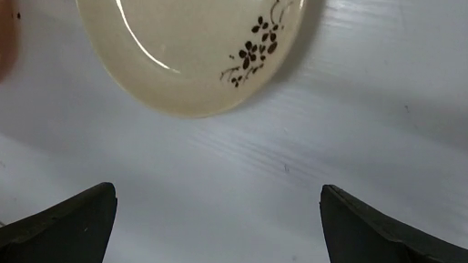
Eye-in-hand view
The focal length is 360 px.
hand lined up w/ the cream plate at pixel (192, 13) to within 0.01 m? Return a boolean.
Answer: False
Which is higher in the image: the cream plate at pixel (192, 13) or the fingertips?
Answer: The cream plate at pixel (192, 13).
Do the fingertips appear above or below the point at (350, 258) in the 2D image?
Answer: Above.
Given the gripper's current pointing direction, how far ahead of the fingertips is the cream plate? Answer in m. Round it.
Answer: 0.11 m.
